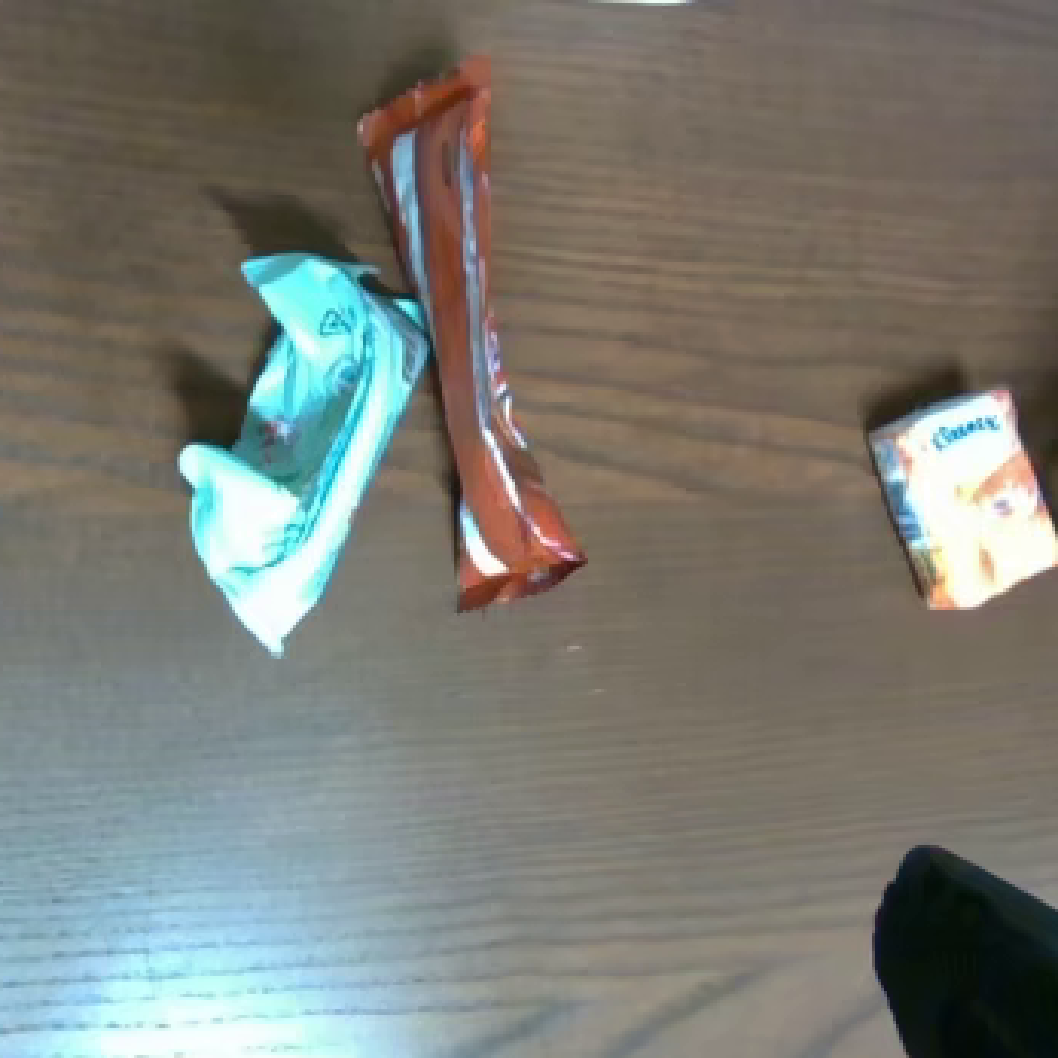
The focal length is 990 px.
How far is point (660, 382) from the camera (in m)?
0.371
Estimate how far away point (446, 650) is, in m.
0.347
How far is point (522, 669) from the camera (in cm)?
35.4
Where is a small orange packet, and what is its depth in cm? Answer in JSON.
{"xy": [425, 135], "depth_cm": 31.7}
